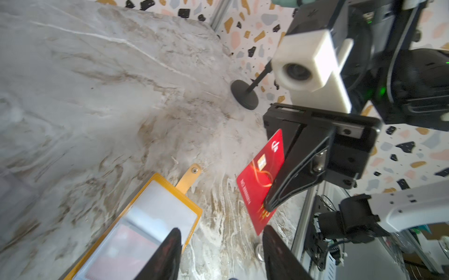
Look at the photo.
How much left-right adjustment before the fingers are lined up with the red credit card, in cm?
About 2.7 cm right, I think.
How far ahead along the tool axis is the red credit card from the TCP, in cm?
Roughly 3.4 cm ahead of the tips.
